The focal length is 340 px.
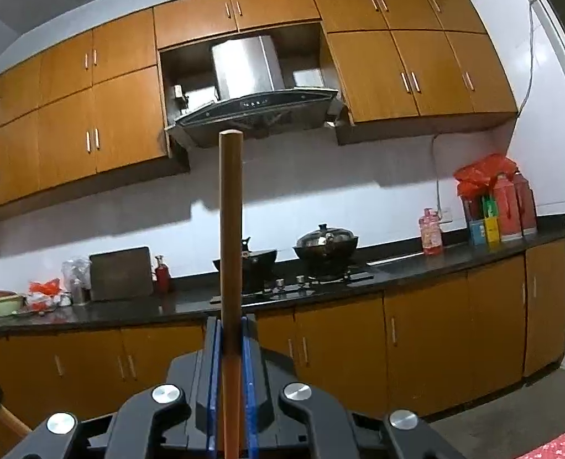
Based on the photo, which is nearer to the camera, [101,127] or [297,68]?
[101,127]

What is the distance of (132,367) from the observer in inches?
52.51

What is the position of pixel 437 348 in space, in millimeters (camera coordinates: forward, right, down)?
(1354, 710, 516)

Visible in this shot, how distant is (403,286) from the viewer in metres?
1.36

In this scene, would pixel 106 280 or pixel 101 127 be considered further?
pixel 106 280

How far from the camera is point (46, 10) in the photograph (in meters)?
1.54

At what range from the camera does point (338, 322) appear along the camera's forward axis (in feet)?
4.45

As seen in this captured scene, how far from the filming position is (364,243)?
1.94 meters

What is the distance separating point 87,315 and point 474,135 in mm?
2566

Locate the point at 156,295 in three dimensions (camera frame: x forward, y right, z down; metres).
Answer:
(1.831, -0.711, 0.375)

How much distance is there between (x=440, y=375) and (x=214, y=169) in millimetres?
1634

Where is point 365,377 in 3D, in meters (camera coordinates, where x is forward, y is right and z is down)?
(1.348, 0.373, 0.629)

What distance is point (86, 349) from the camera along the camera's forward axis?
133.4cm

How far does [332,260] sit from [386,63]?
107.4 centimetres

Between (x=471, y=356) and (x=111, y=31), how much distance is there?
2589mm

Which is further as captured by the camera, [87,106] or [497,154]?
[497,154]

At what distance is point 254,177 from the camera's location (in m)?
1.95

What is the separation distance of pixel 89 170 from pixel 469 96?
6.942 feet

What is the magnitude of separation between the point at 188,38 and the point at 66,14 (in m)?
1.05

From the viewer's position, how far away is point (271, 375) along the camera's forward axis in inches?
3.36

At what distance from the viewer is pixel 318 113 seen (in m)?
1.73
